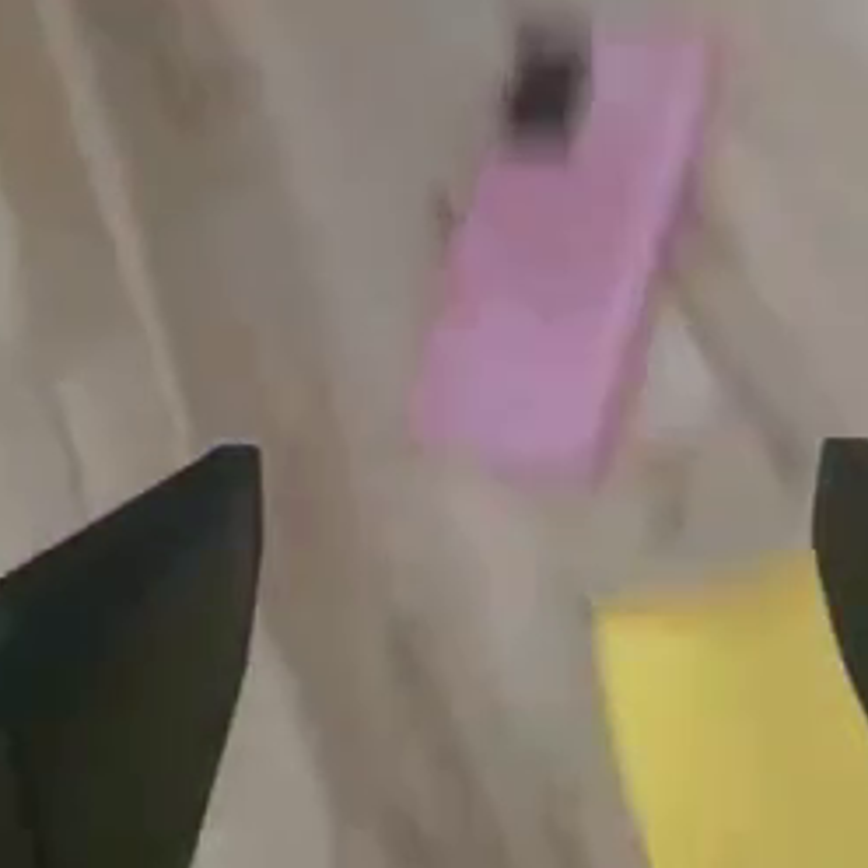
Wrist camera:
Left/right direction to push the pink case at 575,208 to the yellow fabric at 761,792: right.
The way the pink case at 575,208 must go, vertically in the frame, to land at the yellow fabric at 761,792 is down.
